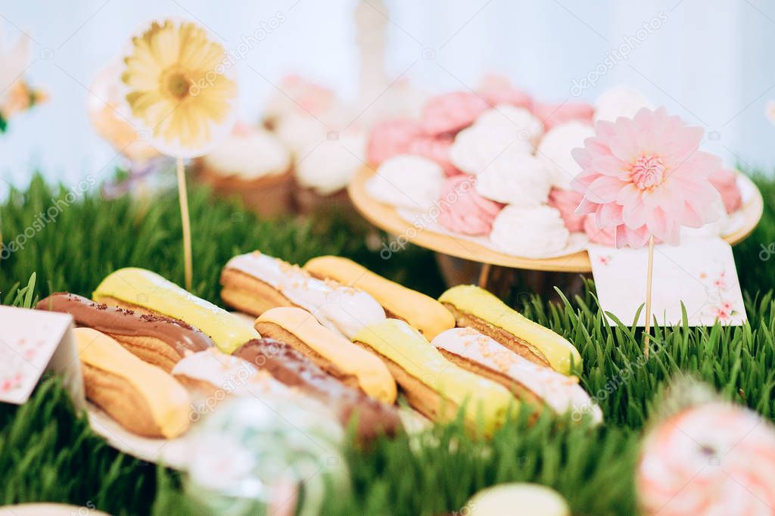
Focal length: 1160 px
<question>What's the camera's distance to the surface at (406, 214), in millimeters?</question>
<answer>Depth: 865 millimeters.</answer>
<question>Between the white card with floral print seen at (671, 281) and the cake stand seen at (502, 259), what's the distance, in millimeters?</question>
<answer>It's about 112 millimeters.</answer>
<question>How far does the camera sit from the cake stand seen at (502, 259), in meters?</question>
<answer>The cake stand seen at (502, 259) sits about 0.787 meters away.</answer>
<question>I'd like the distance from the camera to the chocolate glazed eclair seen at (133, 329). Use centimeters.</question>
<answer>The chocolate glazed eclair seen at (133, 329) sits about 71.0 centimeters away.</answer>
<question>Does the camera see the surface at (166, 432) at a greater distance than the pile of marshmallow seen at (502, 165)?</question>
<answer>no</answer>
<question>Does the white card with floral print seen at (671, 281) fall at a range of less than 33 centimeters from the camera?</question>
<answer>no</answer>
